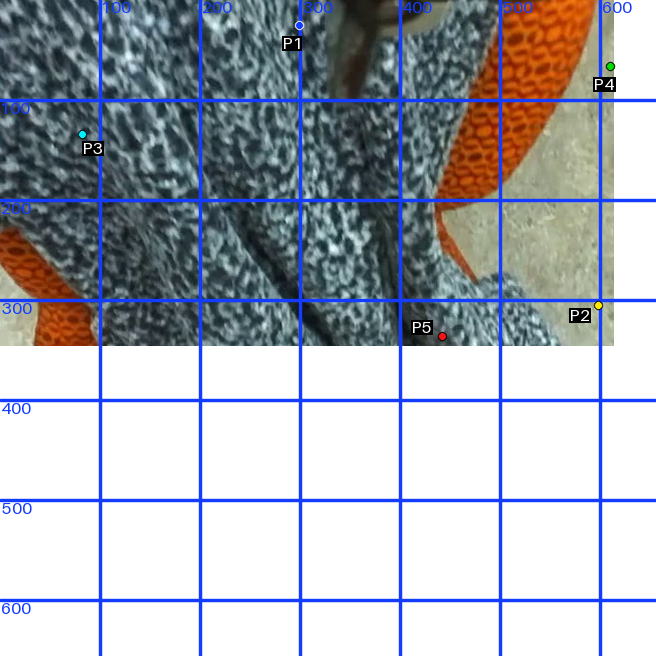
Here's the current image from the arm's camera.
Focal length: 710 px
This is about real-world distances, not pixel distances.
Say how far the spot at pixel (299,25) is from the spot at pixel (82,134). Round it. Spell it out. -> thirteen centimetres
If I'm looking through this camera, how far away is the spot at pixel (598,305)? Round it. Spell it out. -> one hundred forty-three centimetres
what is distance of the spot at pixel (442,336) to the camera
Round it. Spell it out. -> fifty-three centimetres
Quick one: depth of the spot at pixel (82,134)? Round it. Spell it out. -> thirty-six centimetres
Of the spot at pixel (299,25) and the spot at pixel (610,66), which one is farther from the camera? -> the spot at pixel (610,66)
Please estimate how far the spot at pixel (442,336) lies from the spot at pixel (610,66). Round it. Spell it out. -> one hundred forty-seven centimetres
